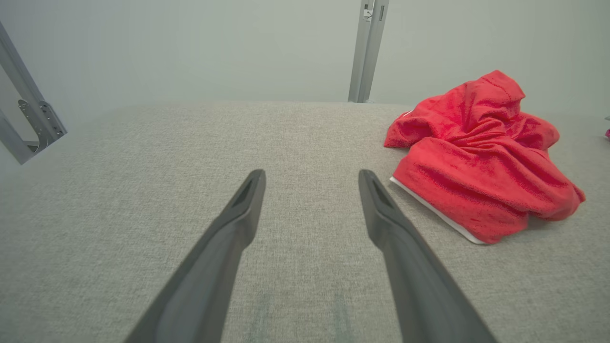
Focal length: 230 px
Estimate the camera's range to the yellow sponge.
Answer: I can't see the yellow sponge here.
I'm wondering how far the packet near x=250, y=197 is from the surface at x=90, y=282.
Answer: The camera can't see the packet from here.
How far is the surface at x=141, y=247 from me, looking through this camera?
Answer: ~0.177 metres
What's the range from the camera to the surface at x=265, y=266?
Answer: ~0.169 metres
